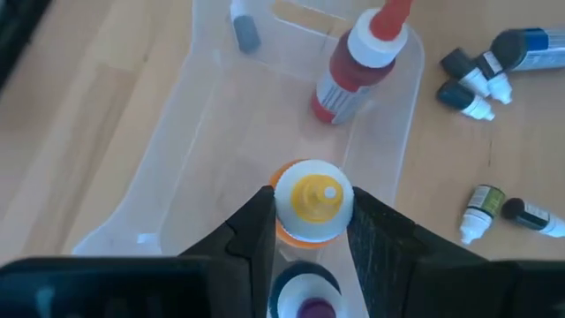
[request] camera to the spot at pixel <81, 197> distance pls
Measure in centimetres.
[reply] 20.9
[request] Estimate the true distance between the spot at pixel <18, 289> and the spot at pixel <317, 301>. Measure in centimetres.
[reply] 10.0
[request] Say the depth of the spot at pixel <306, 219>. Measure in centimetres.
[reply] 9.2
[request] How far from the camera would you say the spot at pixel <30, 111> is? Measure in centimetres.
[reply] 21.9
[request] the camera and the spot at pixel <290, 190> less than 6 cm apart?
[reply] no
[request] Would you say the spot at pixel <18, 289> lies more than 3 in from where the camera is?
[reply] no
